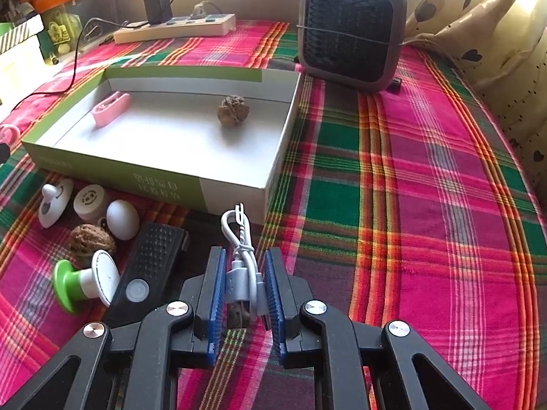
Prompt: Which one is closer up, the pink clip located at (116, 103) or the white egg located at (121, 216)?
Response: The white egg is nearer the lens.

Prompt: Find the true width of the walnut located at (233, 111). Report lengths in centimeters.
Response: Around 2.7 cm across.

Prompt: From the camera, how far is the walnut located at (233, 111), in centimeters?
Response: Approximately 22.3 cm.

